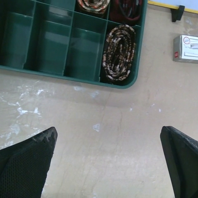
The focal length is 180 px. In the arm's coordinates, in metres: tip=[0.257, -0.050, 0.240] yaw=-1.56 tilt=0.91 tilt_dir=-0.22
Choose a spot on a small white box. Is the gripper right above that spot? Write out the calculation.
Small white box: at (196, 48)
Spot straight below the gripper: (86, 117)
Offset right in the image ≈ 0.242 m
Offset up in the image ≈ 0.155 m
Image right, in the arm's axes = (cos(yaw), sin(yaw)) = (cos(-1.56), sin(-1.56)) = (0.011, -1.000)
Image up, in the arm's axes = (-sin(yaw), cos(yaw)) = (1.000, 0.011)
Move = offset right × image right + offset up × image up = 0.242 × (0.011, -1.000) + 0.155 × (1.000, 0.011) = (0.158, -0.240) m
Goal = tip + move = (0.257, -0.050) + (0.158, -0.240) = (0.415, -0.290) m
Length of the move = √(0.158² + (-0.240)²) = 0.287 m
Lined up (within 0.02 m)? 0.287 ≥ 0.02, so no
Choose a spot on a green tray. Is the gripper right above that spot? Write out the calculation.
Green tray: at (47, 45)
Spot straight below the gripper: (86, 117)
Offset right in the image ≈ -0.078 m
Offset up in the image ≈ 0.140 m
Image right, in the arm's axes = (cos(yaw), sin(yaw)) = (cos(-1.56), sin(-1.56)) = (0.011, -1.000)
Image up, in the arm's axes = (-sin(yaw), cos(yaw)) = (1.000, 0.011)
Move = offset right × image right + offset up × image up = -0.078 × (0.011, -1.000) + 0.140 × (1.000, 0.011) = (0.139, 0.080) m
Goal = tip + move = (0.257, -0.050) + (0.139, 0.080) = (0.396, 0.030) m
Length of the move = √(0.139² + 0.080²) = 0.160 m
Lined up (within 0.02 m)? 0.160 ≥ 0.02, so no
